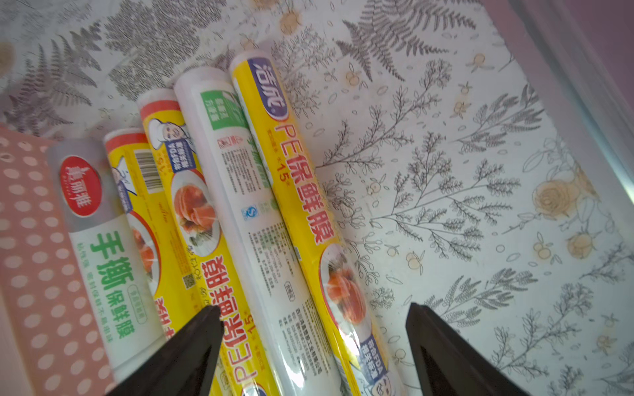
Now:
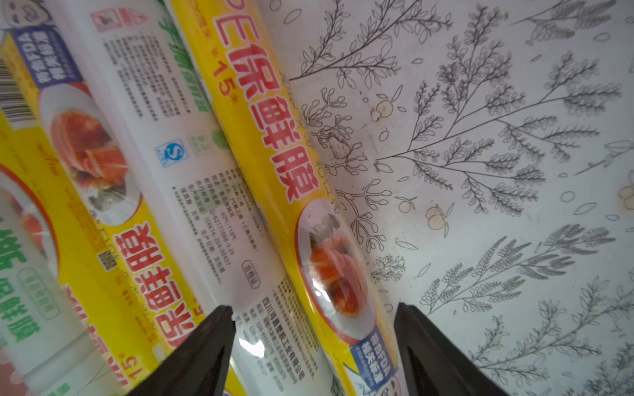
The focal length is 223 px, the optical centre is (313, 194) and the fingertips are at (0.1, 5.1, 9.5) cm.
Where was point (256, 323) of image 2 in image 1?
[291, 326]
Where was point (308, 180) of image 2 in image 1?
[328, 231]
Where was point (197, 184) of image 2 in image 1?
[262, 231]
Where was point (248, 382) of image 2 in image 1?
[282, 373]
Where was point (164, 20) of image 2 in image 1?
[249, 138]
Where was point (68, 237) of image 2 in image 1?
[167, 263]
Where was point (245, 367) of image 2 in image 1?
[281, 359]
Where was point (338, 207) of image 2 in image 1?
[346, 250]
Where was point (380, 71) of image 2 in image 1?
[372, 165]
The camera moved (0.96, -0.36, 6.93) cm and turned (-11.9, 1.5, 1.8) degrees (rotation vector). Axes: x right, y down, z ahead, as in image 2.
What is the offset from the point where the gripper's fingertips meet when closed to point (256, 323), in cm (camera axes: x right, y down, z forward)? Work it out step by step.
Same point in image 1: (291, 326)
Lens distortion: small
Corrected for the turn = (291, 326) rotated by (11.9, -1.5, -1.8) degrees = (290, 270)
Shift in y = 270 - 323 = -53 px
Pixels from centre = 270 - 194 = 76 px
Depth = (focal length * move down - pixels from centre * move ahead) / shift = (223 * (-0.36) - 76 * 6.93) / (-53) = (-80.28 - 526.68) / (-53) = -606.96 / (-53) = 11.5 cm
Right of the camera ~ -2.9 cm
Down from the camera ~ 6.2 cm
Offset = (right, down, depth) - fingertips = (-2.9, 6.2, 11.5) - (0.1, 5.1, 9.5) = (-3.0, 1.1, 2.0) cm
Between the fingers? no
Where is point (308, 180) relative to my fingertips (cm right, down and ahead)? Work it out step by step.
Same point in image 1: (328, 231)
Lens distortion: small, but non-square pixels can throw off triangulation
Depth by eye ~ 10.5 cm
Right of the camera = (x - centre x) * depth / focal length = (308 - 313) * 10.5 / 223 = -0.2 cm
Down from the camera = (y - centre y) * depth / focal length = (180 - 194) * 10.5 / 223 = -0.7 cm
Offset = (right, down, depth) - fingertips = (-0.2, -0.7, 10.5) - (0.1, 5.1, 9.5) = (-0.3, -5.8, 1.0) cm
Between the fingers? no
